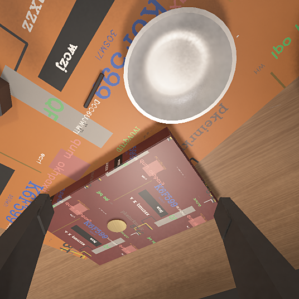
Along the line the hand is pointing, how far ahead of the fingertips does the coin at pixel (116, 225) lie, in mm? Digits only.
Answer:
70
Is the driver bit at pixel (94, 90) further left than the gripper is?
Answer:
Yes.
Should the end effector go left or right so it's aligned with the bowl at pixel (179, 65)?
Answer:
right
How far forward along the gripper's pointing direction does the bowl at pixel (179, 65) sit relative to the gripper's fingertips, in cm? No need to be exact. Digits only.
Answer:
9
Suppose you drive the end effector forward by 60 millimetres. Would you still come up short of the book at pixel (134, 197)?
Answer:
Yes.
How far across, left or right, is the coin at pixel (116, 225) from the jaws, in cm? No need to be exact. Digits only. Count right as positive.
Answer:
-2
